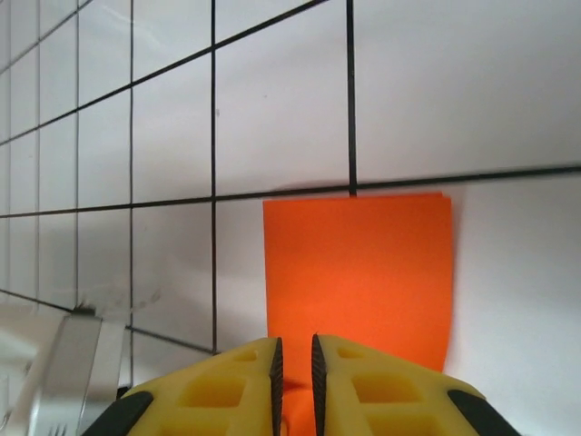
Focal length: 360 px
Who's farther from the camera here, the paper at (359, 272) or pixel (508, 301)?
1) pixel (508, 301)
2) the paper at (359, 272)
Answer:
2
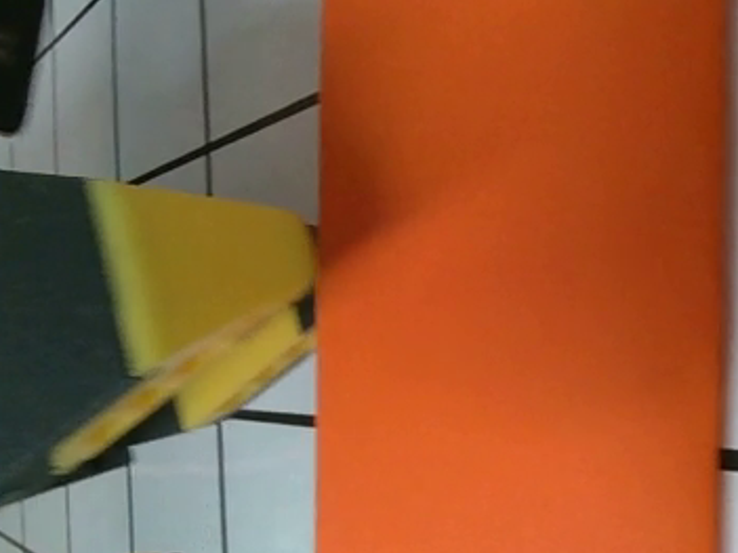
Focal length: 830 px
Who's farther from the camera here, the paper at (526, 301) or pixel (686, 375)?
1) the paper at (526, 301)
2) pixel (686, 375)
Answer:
1
